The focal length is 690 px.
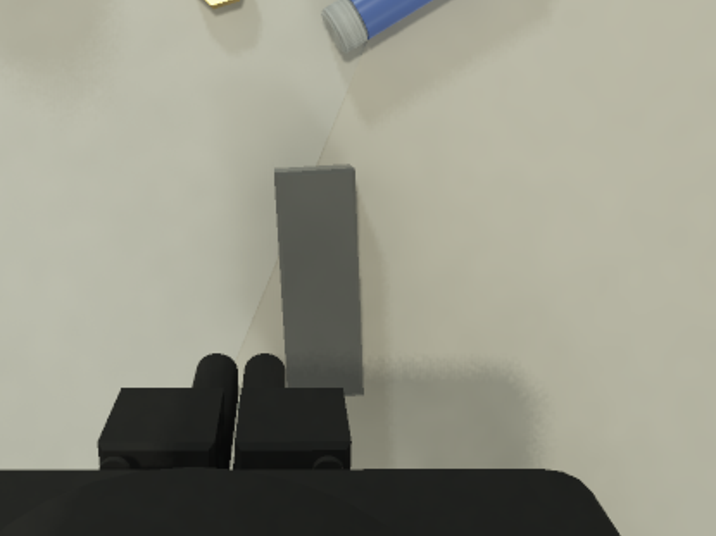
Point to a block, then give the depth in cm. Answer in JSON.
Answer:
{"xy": [320, 276], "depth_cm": 22.8}

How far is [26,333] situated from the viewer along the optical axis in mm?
241

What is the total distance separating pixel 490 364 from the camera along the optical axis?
265mm

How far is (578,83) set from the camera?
0.25 meters

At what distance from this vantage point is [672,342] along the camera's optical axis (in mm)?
272

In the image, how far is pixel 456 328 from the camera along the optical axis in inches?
10.25

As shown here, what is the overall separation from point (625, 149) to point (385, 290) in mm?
99

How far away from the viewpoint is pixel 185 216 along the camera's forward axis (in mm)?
239

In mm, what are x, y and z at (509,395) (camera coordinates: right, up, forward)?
(57, -48, 269)

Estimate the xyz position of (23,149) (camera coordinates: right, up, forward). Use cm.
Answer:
(-11.6, 4.1, 22.7)

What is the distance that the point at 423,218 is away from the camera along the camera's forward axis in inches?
9.83

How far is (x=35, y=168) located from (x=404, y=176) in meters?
0.13

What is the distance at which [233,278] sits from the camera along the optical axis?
9.68 inches
